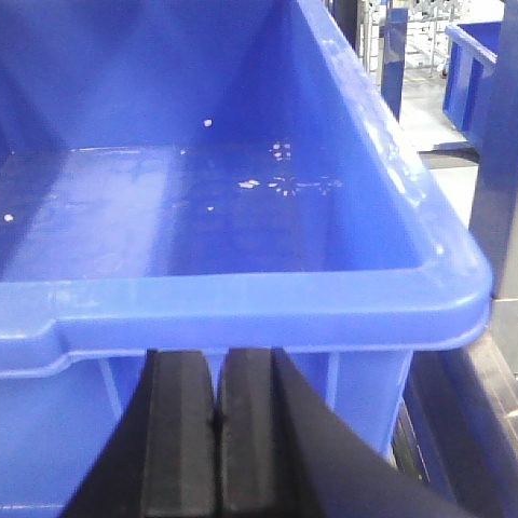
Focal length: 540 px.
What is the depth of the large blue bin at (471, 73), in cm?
94.6
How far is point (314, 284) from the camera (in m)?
0.144
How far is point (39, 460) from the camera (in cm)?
19.1
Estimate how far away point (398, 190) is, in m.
0.180
